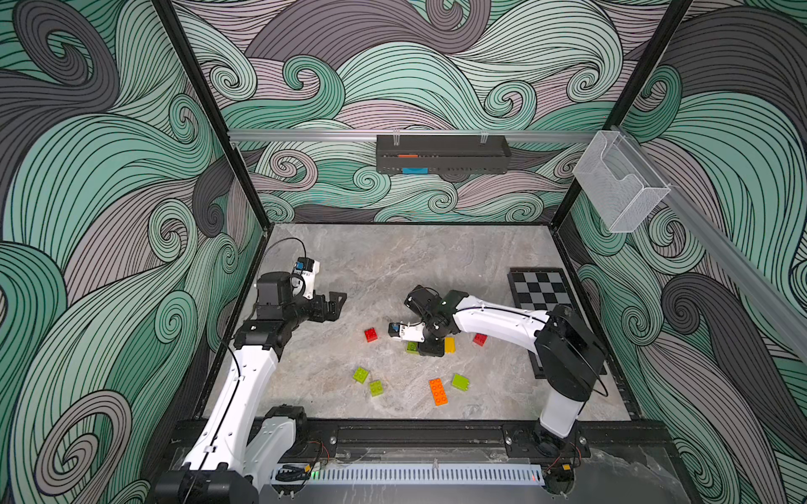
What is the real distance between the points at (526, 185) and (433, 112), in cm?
46.6
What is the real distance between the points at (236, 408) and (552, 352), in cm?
47.0
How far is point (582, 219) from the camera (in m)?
1.110
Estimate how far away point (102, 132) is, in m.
0.584
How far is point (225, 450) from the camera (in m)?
0.400
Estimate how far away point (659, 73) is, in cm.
79.2
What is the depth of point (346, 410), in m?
0.802
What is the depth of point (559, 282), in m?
1.009
